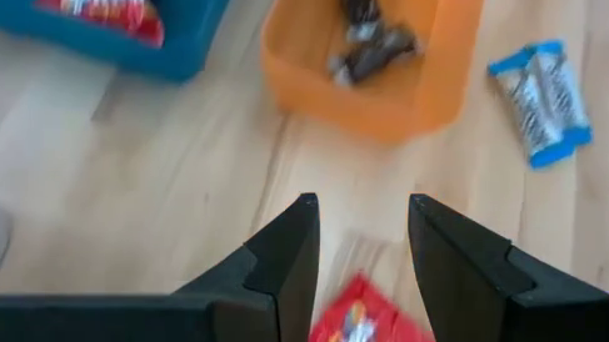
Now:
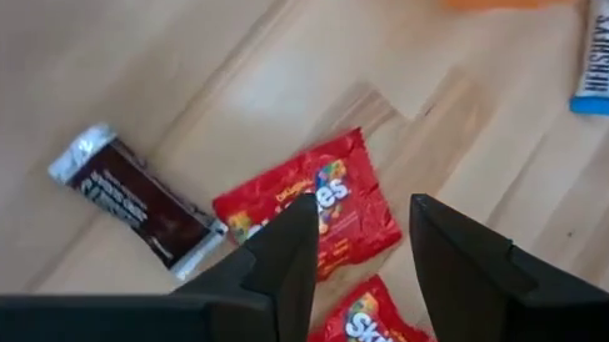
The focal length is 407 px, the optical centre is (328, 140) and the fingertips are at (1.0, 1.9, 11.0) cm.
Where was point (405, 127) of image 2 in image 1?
[399, 251]
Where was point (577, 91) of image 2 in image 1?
[529, 152]
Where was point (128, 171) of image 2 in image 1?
out of view
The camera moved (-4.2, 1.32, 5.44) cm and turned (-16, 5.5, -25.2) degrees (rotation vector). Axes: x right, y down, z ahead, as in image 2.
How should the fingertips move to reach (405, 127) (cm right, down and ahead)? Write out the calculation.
Match in image 1: (399, 251)
Lens distortion: small
Without the rotation = (399, 251) rotated by (16, -5.5, 25.2) degrees = (331, 148)
Disparity in x = 331 - 405 = -74 px
Pixels from centre = 331 - 328 = 3 px
Depth = (focal length × move right - pixels from centre × move ahead) / disparity = (407 × (-4.2) - 3 × 5.44) / (-74) = (-1709.4 - 16.32) / (-74) = -1725.72 / (-74) = 23.3 cm
Right of the camera = (x - centre x) × depth / focal length = (405 - 328) × 23.3 / 407 = 4.4 cm
Down from the camera = (y - centre y) × depth / focal length = (127 - 140) × 23.3 / 407 = -0.7 cm
Offset = (right, down, depth) - fingertips = (4.4, -0.7, 23.3) - (1.0, 1.9, 11.0) = (3.4, -2.6, 12.3) cm
Between the fingers? no
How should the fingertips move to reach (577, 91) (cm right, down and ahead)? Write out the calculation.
Match in image 1: (529, 152)
Lens distortion: small
Without the rotation = (529, 152) rotated by (16, -5.5, 25.2) degrees = (485, 116)
Disparity in x = 485 - 577 = -92 px
Pixels from centre = 485 - 328 = 157 px
Depth = (focal length × move right - pixels from centre × move ahead) / disparity = (407 × (-4.2) - 157 × 5.44) / (-92) = (-1709.4 - 854.08) / (-92) = -2563.48 / (-92) = 27.9 cm
Right of the camera ≈ 17.3 cm
Down from the camera ≈ -3.3 cm
Offset = (right, down, depth) - fingertips = (17.3, -3.3, 27.9) - (1.0, 1.9, 11.0) = (16.3, -5.2, 16.9) cm
Between the fingers? no
